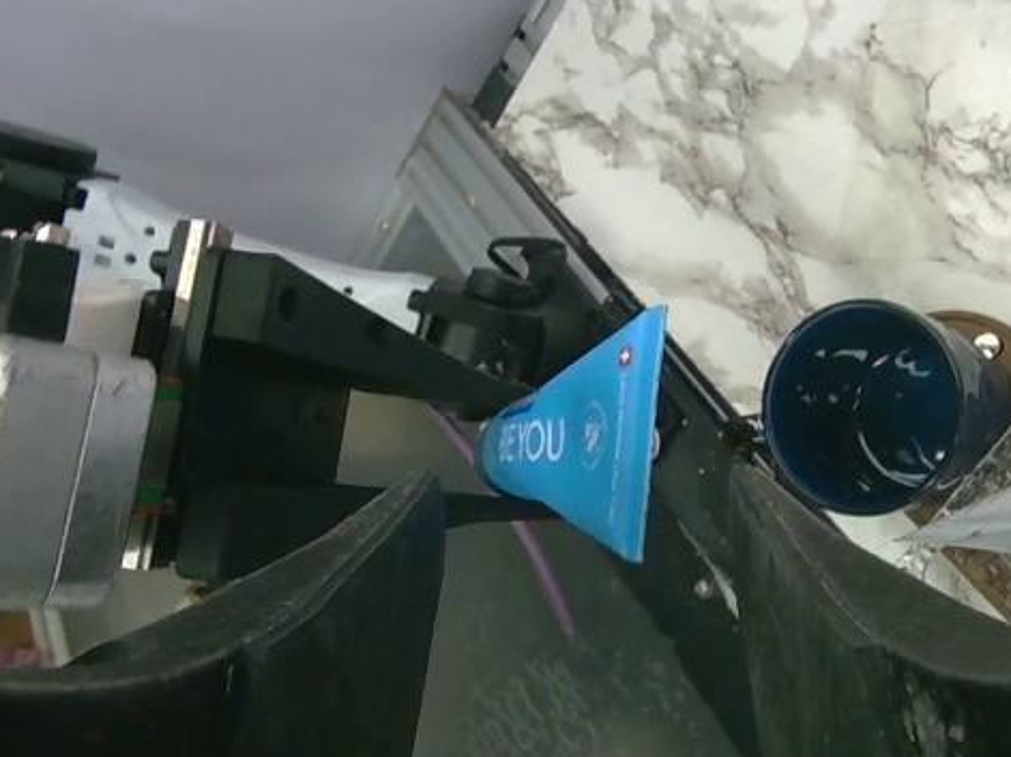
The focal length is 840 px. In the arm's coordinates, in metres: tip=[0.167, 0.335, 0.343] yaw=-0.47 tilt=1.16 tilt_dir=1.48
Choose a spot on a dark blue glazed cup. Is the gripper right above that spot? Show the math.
Dark blue glazed cup: pixel (885, 406)
Where the gripper would land: (629, 481)
Gap right in the image ≈ -0.070 m, after correcting for the viewing angle (in raw pixels, the point is right of the landing spot)
Gap up in the image ≈ 0.040 m
Image right, in the arm's axes = (cos(yaw), sin(yaw)) = (cos(-0.47), sin(-0.47)) = (0.892, -0.453)
Image up, in the arm's axes = (-sin(yaw), cos(yaw)) = (0.453, 0.892)
Move = gap right · image right + gap up · image up = -0.070 · (0.892, -0.453) + 0.040 · (0.453, 0.892) = (-0.044, 0.067) m
Target = tip + move = (0.167, 0.335) + (-0.044, 0.067) = (0.123, 0.402) m
Distance to move = √((-0.044)² + 0.067²) = 0.080 m
Lined up (within 0.02 m)? 0.080 ≥ 0.02, so no
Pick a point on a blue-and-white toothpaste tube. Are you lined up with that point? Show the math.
Blue-and-white toothpaste tube: pixel (572, 449)
Where the gripper would land: (629, 481)
Gap right in the image ≈ -0.026 m
Gap up in the image ≈ 0.007 m
Image right, in the arm's axes = (cos(yaw), sin(yaw)) = (cos(-0.47), sin(-0.47)) = (0.892, -0.453)
Image up, in the arm's axes = (-sin(yaw), cos(yaw)) = (0.453, 0.892)
Move = gap right · image right + gap up · image up = -0.026 · (0.892, -0.453) + 0.007 · (0.453, 0.892) = (-0.020, 0.018) m
Target = tip + move = (0.167, 0.335) + (-0.020, 0.018) = (0.147, 0.353) m
Distance to move = √((-0.020)² + 0.018²) = 0.027 m
Lined up (within 0.02 m)? 0.027 ≥ 0.02, so no
